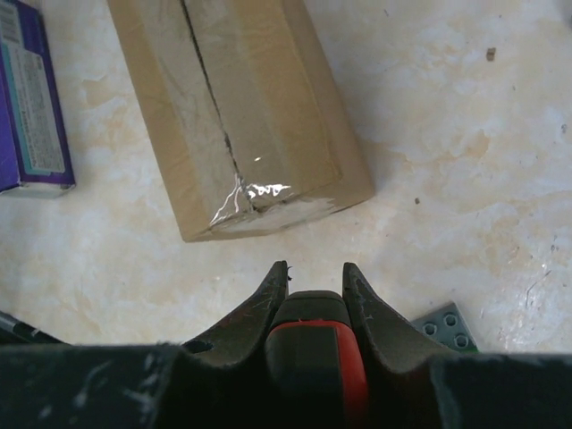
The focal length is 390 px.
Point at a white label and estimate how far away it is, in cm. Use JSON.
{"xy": [31, 98], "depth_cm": 35.2}
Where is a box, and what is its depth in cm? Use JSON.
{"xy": [263, 167], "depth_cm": 19.1}
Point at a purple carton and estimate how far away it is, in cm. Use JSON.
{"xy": [21, 125], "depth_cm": 33.7}
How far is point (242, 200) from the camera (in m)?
0.192
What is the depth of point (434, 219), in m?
0.288
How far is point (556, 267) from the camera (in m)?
0.267
